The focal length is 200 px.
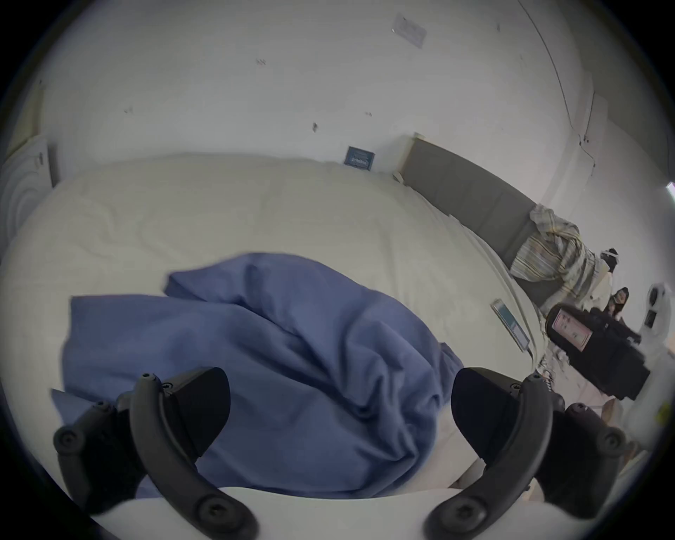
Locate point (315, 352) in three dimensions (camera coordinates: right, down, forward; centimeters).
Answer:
(-2.4, 8.7, 20.3)

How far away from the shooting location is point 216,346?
0.528 ft

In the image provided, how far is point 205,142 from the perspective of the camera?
2.216ft

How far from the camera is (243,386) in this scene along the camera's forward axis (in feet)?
0.481

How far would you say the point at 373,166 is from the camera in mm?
1124

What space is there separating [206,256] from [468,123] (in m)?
1.799

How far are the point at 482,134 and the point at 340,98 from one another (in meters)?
1.280

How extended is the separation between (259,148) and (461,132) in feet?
4.617

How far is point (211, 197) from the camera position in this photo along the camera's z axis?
40.0 cm

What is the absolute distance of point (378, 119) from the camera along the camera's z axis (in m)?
0.905

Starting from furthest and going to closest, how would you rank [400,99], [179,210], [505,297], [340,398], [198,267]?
[400,99] → [505,297] → [179,210] → [198,267] → [340,398]

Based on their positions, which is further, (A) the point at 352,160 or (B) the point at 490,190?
(A) the point at 352,160

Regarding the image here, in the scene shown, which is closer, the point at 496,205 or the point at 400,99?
the point at 496,205

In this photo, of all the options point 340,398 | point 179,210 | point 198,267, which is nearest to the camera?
point 340,398

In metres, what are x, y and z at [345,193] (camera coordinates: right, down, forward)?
(0.025, -0.260, 0.642)

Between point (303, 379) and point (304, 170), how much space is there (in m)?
0.759

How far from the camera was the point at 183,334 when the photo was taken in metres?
0.150

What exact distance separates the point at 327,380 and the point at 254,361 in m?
0.079

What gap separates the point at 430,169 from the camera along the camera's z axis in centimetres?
90.6

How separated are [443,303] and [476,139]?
5.450 ft

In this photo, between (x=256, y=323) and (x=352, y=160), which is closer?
(x=256, y=323)

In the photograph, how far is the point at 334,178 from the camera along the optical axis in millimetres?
748

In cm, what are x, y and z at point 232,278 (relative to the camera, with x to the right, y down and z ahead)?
(-13.6, 1.0, 23.5)
